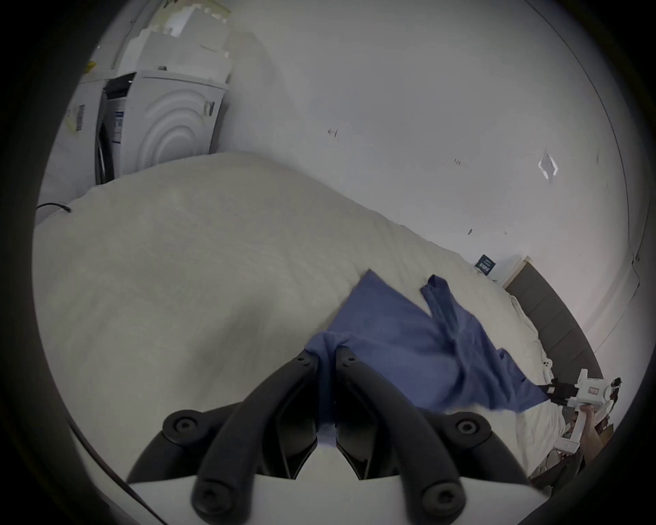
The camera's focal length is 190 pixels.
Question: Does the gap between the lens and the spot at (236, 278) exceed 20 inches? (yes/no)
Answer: no

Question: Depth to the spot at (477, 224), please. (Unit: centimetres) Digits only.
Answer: 96.4

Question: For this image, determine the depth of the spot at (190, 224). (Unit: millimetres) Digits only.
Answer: 304

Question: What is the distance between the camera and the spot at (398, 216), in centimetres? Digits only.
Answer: 102.5

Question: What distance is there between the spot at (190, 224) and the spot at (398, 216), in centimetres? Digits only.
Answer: 99.1

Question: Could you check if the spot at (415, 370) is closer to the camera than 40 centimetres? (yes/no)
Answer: yes

